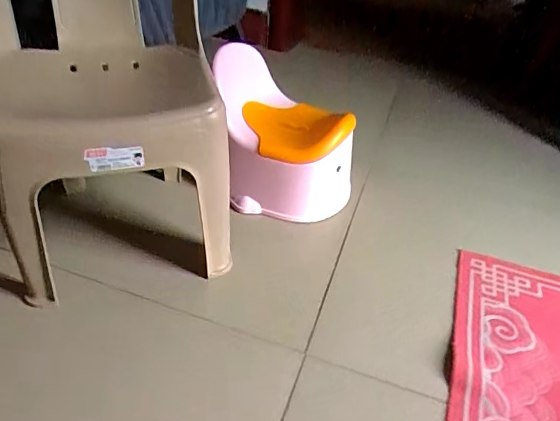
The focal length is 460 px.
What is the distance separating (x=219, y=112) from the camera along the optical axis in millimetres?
645

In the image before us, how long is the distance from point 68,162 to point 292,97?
2.105 feet

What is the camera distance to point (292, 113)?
40.73 inches

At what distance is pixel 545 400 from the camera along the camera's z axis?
701 millimetres

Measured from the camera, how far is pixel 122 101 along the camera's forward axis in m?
0.890

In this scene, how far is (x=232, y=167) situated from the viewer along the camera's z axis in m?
0.935

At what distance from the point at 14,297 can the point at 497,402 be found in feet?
2.597

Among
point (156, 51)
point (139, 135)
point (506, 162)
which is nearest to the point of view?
point (139, 135)

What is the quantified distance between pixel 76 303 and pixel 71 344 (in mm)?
70

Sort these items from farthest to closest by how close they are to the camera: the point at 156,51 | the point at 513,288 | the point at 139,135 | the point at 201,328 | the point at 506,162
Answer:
1. the point at 506,162
2. the point at 513,288
3. the point at 201,328
4. the point at 156,51
5. the point at 139,135

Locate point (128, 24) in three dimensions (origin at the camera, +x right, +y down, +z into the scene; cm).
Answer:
(-20.6, -25.4, 62.5)

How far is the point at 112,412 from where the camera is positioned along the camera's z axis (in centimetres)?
77.0

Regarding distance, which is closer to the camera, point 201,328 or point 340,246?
point 201,328

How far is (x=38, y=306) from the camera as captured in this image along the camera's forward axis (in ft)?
2.486

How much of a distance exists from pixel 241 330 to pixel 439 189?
0.615m

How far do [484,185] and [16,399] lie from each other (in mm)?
1078

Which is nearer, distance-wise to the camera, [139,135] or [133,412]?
[139,135]

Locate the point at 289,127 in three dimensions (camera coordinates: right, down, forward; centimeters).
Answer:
(2.0, -18.0, 99.2)

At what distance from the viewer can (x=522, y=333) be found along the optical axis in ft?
2.616

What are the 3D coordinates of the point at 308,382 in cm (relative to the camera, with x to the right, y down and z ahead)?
(4.2, 25.8, 68.9)

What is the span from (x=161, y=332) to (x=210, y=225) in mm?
219

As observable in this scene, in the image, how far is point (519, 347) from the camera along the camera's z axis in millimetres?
775

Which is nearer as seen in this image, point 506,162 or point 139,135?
point 139,135
